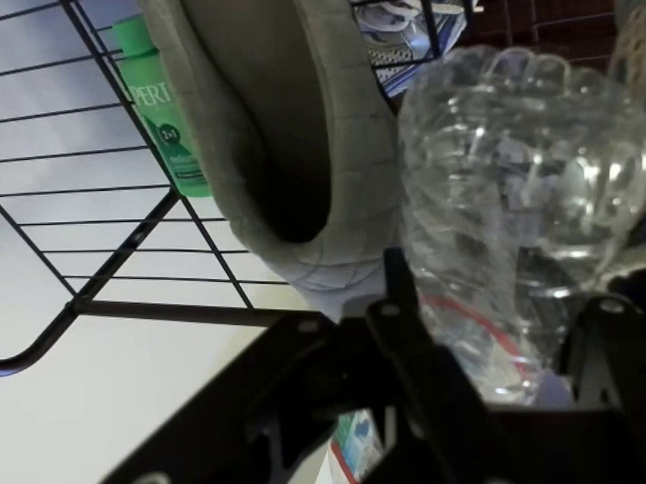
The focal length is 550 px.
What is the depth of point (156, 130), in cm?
29.9
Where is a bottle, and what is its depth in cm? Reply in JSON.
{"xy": [143, 76], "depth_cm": 28.1}
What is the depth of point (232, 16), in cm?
22.9
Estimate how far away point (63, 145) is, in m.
0.86
